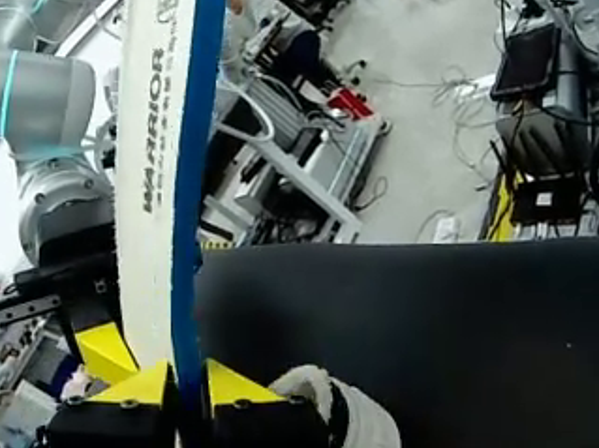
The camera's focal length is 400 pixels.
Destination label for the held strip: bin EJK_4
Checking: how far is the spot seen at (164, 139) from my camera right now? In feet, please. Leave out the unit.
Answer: 0.3
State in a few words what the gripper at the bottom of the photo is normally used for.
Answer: Grasping and holding objects
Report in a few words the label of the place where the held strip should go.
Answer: Bin EJK_4
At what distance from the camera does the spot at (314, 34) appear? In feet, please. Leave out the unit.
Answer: 8.4
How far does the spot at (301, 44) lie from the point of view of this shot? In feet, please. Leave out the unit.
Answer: 8.1
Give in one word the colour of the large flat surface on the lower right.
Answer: Black
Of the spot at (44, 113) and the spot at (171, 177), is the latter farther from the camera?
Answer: no
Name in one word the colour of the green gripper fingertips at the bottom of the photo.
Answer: Yellow
